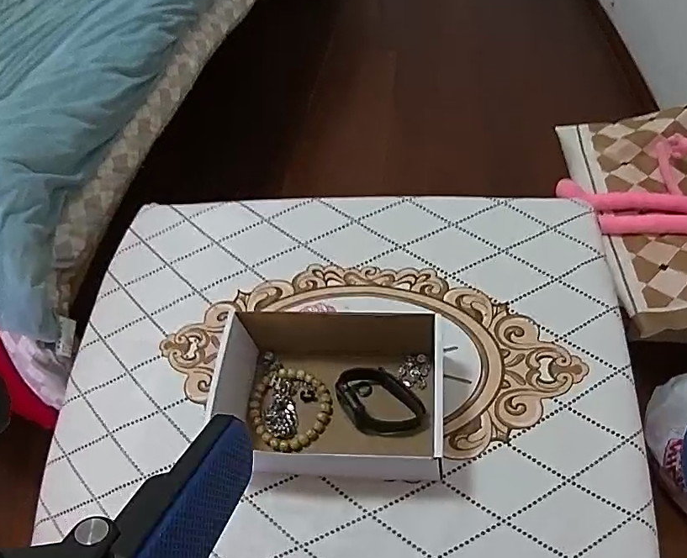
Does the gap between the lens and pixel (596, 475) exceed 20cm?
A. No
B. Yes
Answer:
B. Yes
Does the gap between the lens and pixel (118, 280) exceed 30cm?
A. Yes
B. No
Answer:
A. Yes
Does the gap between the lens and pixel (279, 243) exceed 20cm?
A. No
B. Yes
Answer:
B. Yes
